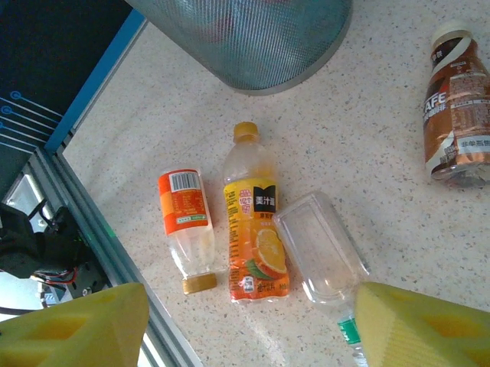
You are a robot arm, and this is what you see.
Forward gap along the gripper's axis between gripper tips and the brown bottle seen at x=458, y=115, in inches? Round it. 7
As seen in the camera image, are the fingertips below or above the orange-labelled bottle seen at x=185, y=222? below
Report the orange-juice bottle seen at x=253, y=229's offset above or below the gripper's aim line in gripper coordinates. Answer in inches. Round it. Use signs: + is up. -4
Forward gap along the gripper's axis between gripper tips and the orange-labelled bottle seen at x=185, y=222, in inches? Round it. 9
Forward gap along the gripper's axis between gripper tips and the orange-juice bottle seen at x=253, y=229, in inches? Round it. 7
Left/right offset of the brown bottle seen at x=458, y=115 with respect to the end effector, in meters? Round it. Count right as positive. 0.17
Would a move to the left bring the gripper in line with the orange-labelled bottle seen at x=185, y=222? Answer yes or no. yes
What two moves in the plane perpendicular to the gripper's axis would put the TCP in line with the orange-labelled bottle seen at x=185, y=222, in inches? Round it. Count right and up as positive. (-3, -5)
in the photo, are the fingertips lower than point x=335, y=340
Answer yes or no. no
